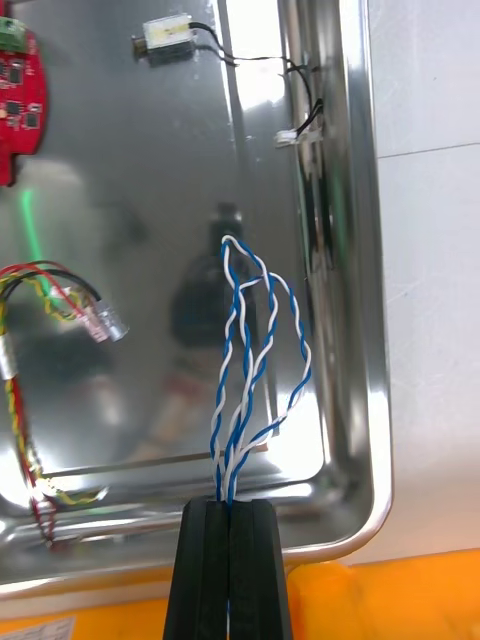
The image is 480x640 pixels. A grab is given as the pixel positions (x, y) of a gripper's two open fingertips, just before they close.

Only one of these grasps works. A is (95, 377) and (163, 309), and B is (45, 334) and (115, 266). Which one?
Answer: B

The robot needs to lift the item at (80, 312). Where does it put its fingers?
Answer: [[62, 322], [107, 284]]

